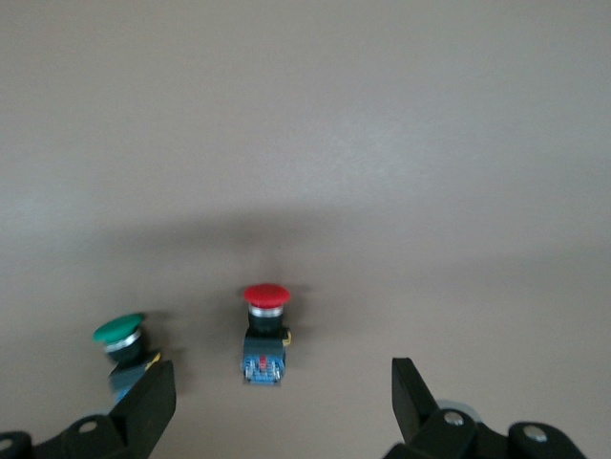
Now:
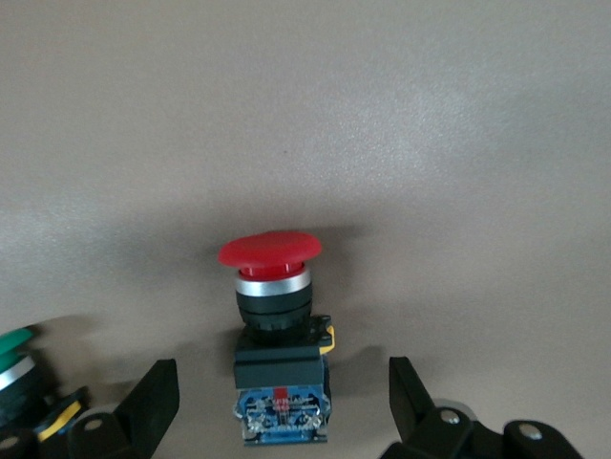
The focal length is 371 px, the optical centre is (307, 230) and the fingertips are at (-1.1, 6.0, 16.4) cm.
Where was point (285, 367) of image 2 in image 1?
[266, 349]
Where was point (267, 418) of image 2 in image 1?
[255, 371]
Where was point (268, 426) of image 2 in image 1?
[255, 375]
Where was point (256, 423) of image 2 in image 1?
[249, 373]
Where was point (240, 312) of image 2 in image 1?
[248, 319]
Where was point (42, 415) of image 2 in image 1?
[142, 359]
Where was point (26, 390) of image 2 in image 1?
[138, 346]
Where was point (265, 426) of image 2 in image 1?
[254, 375]
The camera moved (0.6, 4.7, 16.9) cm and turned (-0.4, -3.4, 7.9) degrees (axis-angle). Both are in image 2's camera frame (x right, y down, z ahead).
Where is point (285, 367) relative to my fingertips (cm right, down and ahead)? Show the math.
Match in image 1: (266, 349)
Lens distortion: small, but the point shifts too little to triangulate reliably
Depth ~ 13.9 cm
Right of the camera = (x - centre x) * depth / focal length = (285 - 307) * 13.9 / 371 = -0.8 cm
Down from the camera = (y - centre y) * depth / focal length = (367 - 230) * 13.9 / 371 = 5.1 cm
From the fingertips = (right, down, depth) - fingertips = (-0.8, 5.1, 13.9) - (-1.1, 6.0, 16.4) = (0.3, -0.9, -2.5) cm
Is that point where the fingertips would close? maybe
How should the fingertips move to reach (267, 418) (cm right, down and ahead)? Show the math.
Match in image 1: (255, 371)
Lens distortion: small
Corrected for the turn = (255, 371) rotated by (0.4, 3.4, -7.9) degrees = (297, 372)
Shift in y = 372 - 418 = -46 px
Pixels from centre = 372 - 230 = 142 px
Depth = (focal length * move down - pixels from centre * move ahead) / shift = (371 * 4.7 - 142 * 16.9) / (-46) = (1743.7 - 2399.8) / (-46) = -656.1 / (-46) = 14.3 cm
Right of the camera = (x - centre x) * depth / focal length = (267 - 307) * 14.3 / 371 = -1.5 cm
Down from the camera = (y - centre y) * depth / focal length = (418 - 230) * 14.3 / 371 = 7.2 cm
From the fingertips = (right, down, depth) - fingertips = (-1.5, 7.2, 14.3) - (-1.1, 6.0, 16.4) = (-0.4, 1.2, -2.1) cm
Is that point where the fingertips would close? maybe
